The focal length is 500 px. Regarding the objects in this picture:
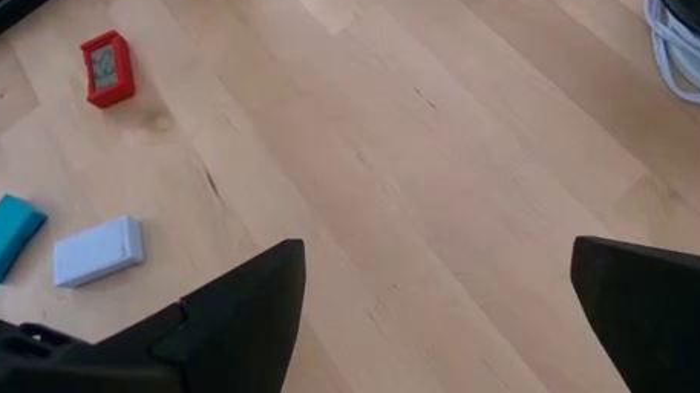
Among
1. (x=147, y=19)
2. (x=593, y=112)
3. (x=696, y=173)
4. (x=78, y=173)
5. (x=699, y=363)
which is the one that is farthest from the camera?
(x=147, y=19)

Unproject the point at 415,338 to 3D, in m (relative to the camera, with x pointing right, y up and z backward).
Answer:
(0.042, -0.089, -0.313)

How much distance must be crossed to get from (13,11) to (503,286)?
20.41 inches

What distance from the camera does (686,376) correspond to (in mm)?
69

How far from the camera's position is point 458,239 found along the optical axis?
12.72 inches

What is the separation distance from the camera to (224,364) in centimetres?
7.2

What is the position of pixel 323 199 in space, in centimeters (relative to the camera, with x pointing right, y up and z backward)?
(-1.8, -0.2, -36.0)

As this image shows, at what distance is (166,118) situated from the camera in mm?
423

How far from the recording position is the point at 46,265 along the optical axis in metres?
0.411

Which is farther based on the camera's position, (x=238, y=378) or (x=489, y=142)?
(x=489, y=142)

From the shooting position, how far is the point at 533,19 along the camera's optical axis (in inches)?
13.96

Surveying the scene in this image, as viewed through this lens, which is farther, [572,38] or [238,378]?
[572,38]

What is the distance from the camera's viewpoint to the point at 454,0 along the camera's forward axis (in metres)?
0.379

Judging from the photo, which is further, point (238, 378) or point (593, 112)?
point (593, 112)

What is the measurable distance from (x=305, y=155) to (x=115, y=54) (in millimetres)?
203

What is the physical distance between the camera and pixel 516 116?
336mm

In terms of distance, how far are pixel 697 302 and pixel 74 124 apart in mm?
484

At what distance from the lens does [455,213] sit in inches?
12.95

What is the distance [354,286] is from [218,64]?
224mm

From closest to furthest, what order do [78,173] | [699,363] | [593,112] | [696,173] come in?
[699,363]
[696,173]
[593,112]
[78,173]

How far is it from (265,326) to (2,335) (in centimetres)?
19.2

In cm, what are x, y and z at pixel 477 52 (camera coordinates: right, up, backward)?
(9.5, 10.8, -36.0)

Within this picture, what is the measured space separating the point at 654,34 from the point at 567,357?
224 millimetres
